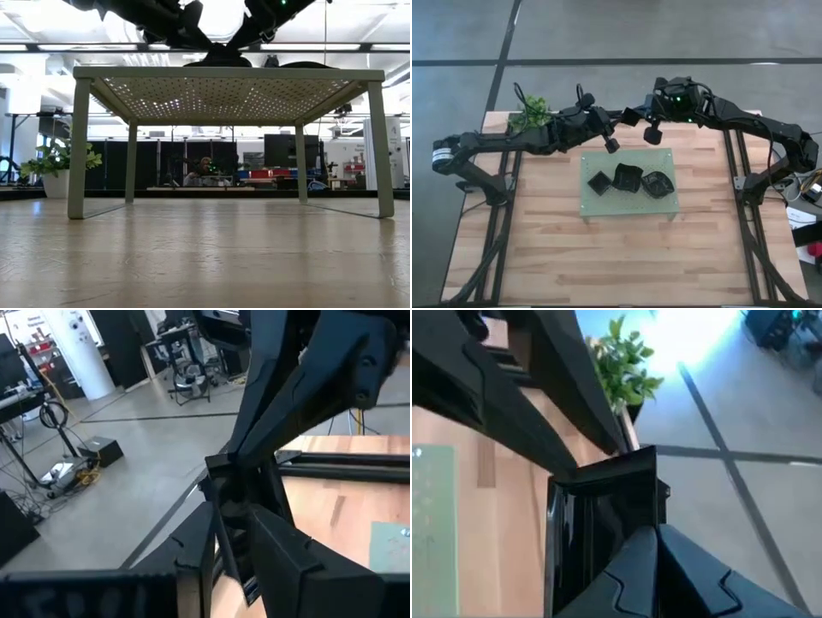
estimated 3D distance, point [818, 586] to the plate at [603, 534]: 1.9m
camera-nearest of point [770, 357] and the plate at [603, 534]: the plate at [603, 534]
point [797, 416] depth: 2.7m
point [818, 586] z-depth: 1.7m
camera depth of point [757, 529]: 1.8m
